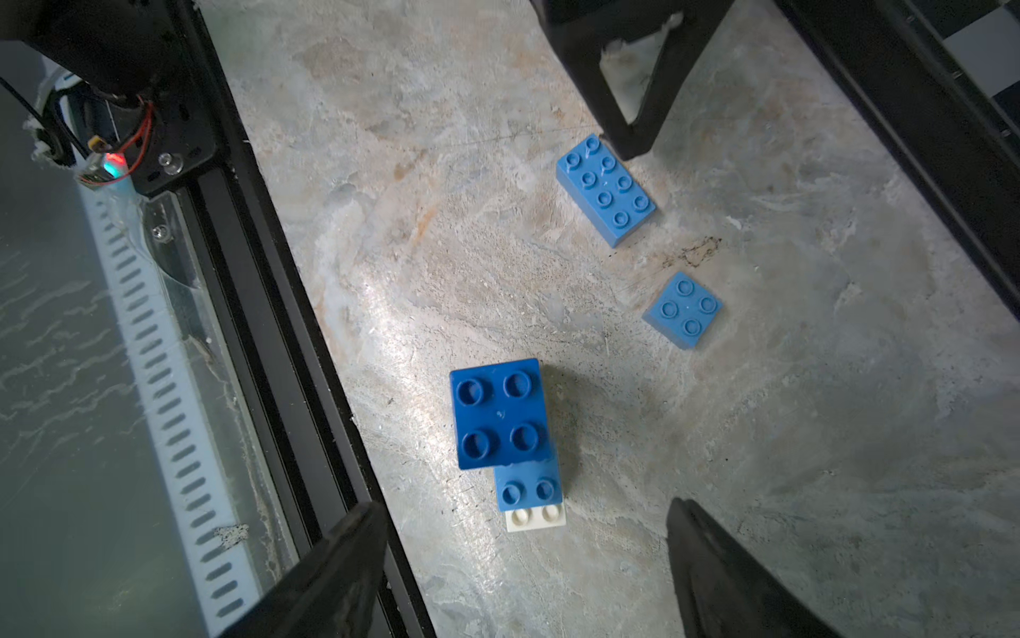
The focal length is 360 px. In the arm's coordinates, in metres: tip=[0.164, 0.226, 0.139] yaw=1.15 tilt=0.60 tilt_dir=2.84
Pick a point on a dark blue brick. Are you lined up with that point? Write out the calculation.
Dark blue brick: at (500, 415)
Where the gripper would land, going straight down: (537, 431)
Offset right in the picture: about -0.010 m
Offset up in the picture: about 0.022 m
Picture right, in the arm's axes = (cos(yaw), sin(yaw)) = (cos(1.15), sin(1.15)) = (0.408, 0.913)
Picture up, in the arm's axes = (-sin(yaw), cos(yaw)) = (-0.913, 0.408)
Move = offset right * picture right + offset up * picture up = -0.010 * (0.408, 0.913) + 0.022 * (-0.913, 0.408) = (-0.024, 0.000) m
New position = tip + move = (0.164, 0.226) + (-0.024, 0.000) = (0.140, 0.226) m
Distance to move = sqrt((-0.024)^2 + 0.000^2) = 0.024 m
Lined up (within 0.02 m)? 0.024 >= 0.02, so no
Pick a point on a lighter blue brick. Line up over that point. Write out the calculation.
Lighter blue brick: at (526, 489)
Where the gripper would land, going straight down: (537, 431)
Offset right in the picture: about -0.003 m
Offset up in the picture: about -0.017 m
Picture right, in the arm's axes = (cos(yaw), sin(yaw)) = (cos(1.15), sin(1.15)) = (0.408, 0.913)
Picture up, in the arm's axes = (-sin(yaw), cos(yaw)) = (-0.913, 0.408)
Move = offset right * picture right + offset up * picture up = -0.003 * (0.408, 0.913) + (-0.017) * (-0.913, 0.408) = (0.014, -0.010) m
New position = tip + move = (0.164, 0.226) + (0.014, -0.010) = (0.178, 0.216) m
Distance to move = sqrt(0.014^2 + (-0.010)^2) = 0.017 m
Lined up to begin with (within 0.02 m)? 0.017 < 0.02, so yes
